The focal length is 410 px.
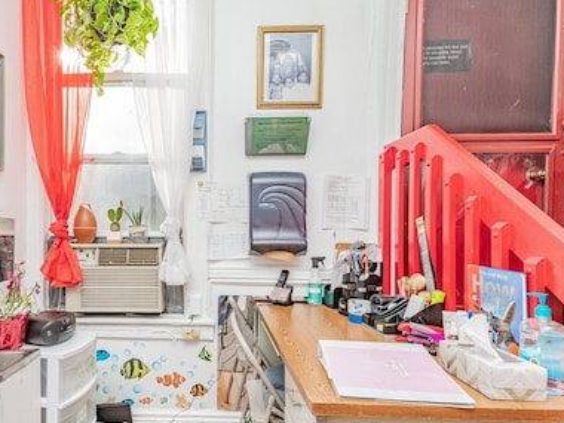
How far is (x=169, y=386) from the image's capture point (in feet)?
7.36

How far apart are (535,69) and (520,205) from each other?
4.78 ft

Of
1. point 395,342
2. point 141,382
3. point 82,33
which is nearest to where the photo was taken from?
point 395,342

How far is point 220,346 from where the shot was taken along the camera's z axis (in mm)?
2311

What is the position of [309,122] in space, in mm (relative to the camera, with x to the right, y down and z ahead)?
(123, -473, 2351)

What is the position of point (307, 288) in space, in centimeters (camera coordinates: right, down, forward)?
(12, 42, 227)

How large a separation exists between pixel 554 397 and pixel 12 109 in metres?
2.50

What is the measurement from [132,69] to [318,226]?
4.49ft

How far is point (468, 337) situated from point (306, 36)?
1.81m

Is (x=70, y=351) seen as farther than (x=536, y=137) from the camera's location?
No

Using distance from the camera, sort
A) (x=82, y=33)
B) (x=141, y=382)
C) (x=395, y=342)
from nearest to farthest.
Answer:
(x=395, y=342)
(x=82, y=33)
(x=141, y=382)

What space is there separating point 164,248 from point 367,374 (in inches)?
59.0

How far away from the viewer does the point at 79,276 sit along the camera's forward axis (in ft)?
6.89

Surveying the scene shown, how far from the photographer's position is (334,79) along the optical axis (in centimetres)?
244

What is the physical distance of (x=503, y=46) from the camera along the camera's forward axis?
2.53 metres

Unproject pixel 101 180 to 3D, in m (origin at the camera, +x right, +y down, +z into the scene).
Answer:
(-1.08, -0.19, 2.34)

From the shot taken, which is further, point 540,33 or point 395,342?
point 540,33

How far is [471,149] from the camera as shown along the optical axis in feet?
8.14

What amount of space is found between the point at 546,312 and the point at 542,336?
0.29 ft

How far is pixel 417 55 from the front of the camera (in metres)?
2.48

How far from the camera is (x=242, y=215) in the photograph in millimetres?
2343

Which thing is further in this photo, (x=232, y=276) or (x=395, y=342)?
(x=232, y=276)

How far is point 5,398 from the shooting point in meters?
1.22
